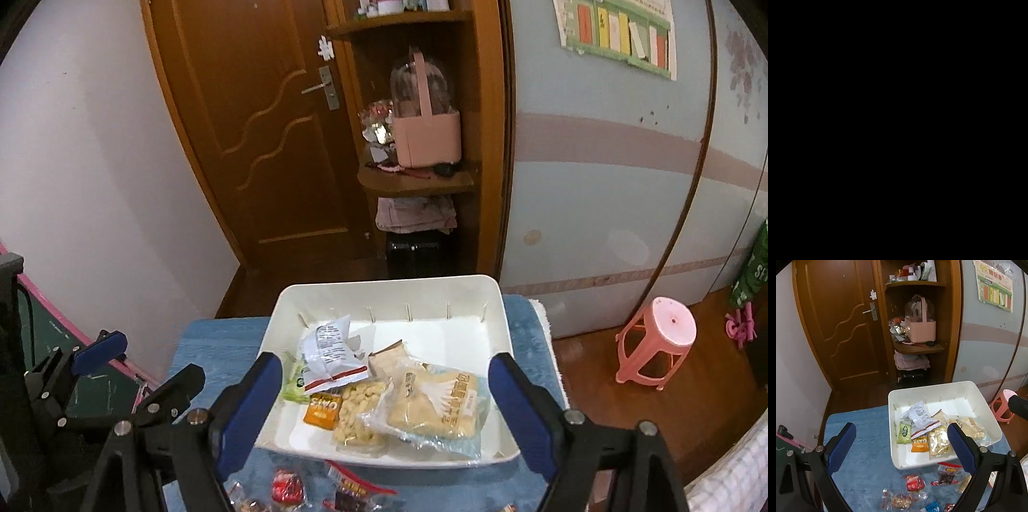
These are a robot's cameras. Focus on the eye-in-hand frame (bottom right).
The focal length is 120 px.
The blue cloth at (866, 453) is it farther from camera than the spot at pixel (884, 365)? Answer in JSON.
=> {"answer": false}
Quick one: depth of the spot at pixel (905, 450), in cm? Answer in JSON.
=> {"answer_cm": 32.3}
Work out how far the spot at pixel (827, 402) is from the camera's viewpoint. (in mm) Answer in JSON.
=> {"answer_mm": 1289}
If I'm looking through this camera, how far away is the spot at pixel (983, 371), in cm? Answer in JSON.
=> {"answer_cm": 82.1}
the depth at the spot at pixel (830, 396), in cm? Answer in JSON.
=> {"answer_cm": 138.2}
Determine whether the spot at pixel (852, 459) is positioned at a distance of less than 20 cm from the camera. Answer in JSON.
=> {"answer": false}
